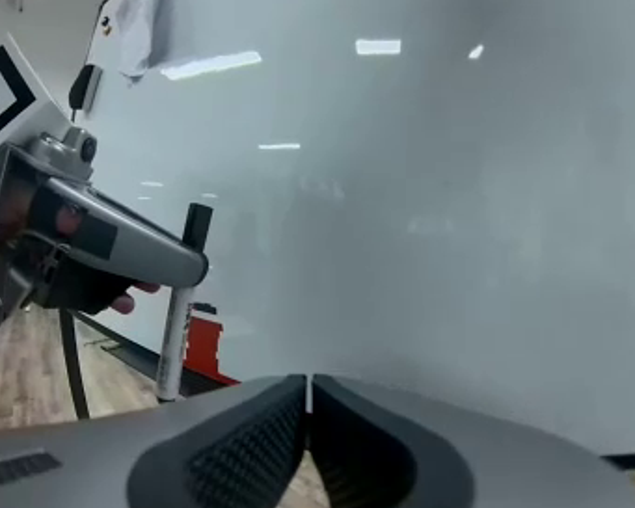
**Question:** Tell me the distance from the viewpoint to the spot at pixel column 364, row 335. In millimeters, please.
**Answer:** That's 272 millimetres.

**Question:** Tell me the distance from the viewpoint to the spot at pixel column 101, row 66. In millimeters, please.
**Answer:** That's 501 millimetres.

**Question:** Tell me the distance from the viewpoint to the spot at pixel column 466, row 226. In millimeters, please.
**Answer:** That's 227 millimetres.

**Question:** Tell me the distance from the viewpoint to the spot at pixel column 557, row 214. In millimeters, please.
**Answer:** That's 194 millimetres.

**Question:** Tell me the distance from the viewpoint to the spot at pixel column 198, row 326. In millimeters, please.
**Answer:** That's 370 millimetres.

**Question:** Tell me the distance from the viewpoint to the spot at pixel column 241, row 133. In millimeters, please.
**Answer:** That's 322 millimetres.

